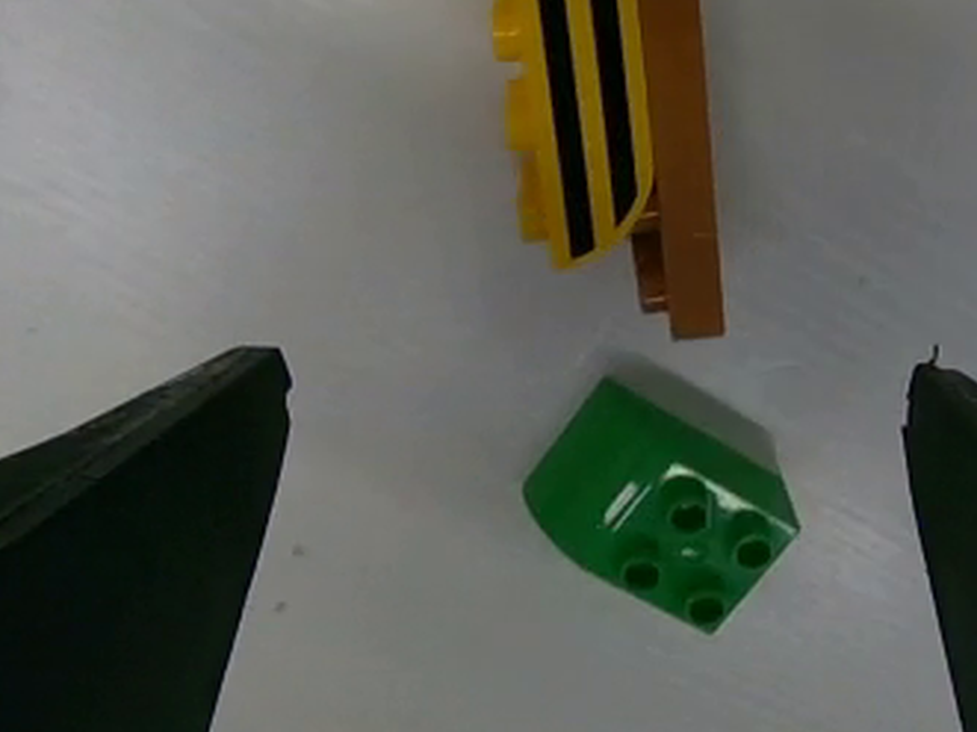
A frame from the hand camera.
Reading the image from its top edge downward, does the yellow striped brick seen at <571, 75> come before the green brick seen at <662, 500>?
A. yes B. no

A

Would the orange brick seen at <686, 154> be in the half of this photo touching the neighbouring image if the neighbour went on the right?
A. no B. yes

B

